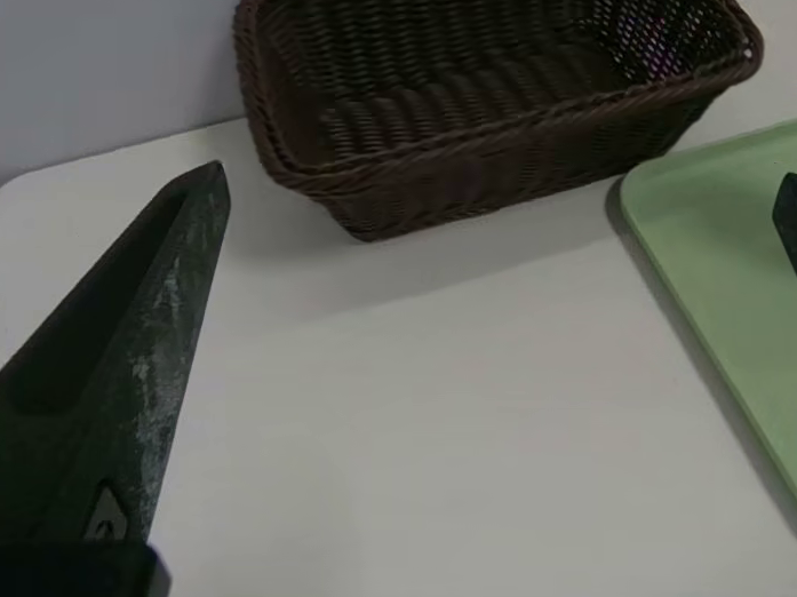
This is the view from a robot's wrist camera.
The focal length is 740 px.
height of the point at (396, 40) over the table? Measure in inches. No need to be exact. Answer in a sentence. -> Its height is 2 inches.
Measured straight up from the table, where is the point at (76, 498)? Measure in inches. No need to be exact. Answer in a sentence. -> It's 12 inches up.
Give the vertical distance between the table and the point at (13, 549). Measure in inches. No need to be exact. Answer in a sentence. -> Its height is 12 inches.
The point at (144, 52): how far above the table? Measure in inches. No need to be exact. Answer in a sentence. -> It's 3 inches up.
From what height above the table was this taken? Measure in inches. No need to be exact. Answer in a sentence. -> The camera is at 14 inches.
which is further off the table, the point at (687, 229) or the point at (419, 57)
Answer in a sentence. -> It's the point at (419, 57).
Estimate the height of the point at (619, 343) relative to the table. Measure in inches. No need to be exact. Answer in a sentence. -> Its height is 0 inches.
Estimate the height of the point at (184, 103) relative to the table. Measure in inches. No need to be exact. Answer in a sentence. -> Its height is 1 inch.
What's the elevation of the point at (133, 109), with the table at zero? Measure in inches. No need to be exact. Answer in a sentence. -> Its height is 1 inch.
